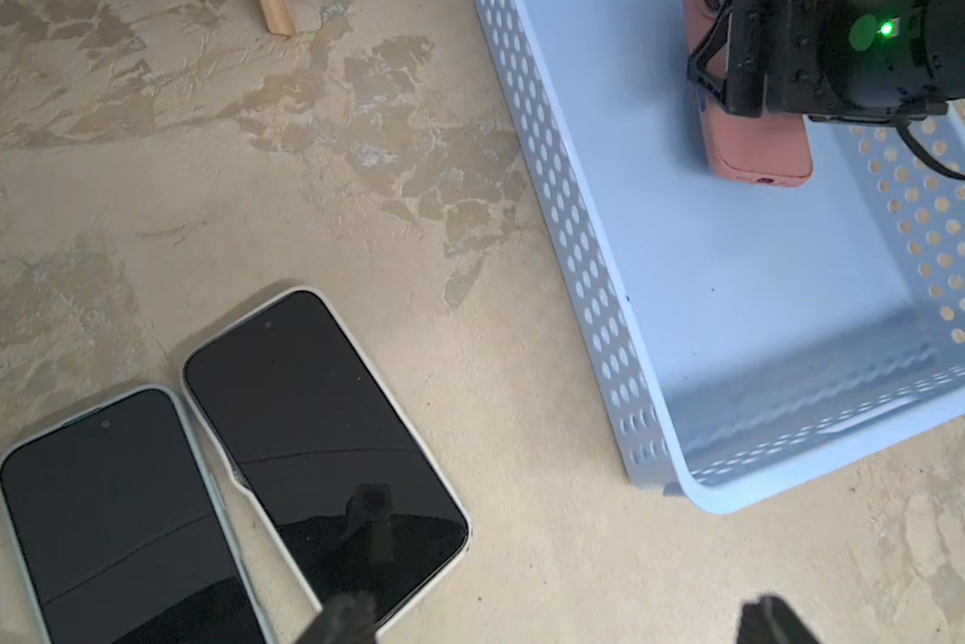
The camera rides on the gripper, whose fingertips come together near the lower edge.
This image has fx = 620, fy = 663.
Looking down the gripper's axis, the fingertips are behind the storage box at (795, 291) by 11.2 in.
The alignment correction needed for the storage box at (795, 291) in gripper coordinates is 5.8 in right and 3.9 in down.
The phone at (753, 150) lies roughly 13.0 in from the fingertips.
